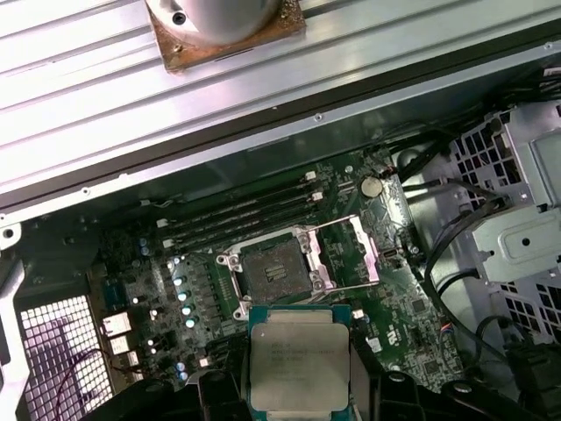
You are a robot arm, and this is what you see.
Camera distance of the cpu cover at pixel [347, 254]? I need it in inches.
13.3 inches

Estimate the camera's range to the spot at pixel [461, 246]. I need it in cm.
34.9 centimeters

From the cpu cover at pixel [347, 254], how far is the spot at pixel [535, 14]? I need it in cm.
31.1 centimeters

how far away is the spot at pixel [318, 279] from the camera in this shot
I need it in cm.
33.1 centimeters

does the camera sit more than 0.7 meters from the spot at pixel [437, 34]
nope

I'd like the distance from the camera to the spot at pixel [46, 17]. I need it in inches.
14.5 inches

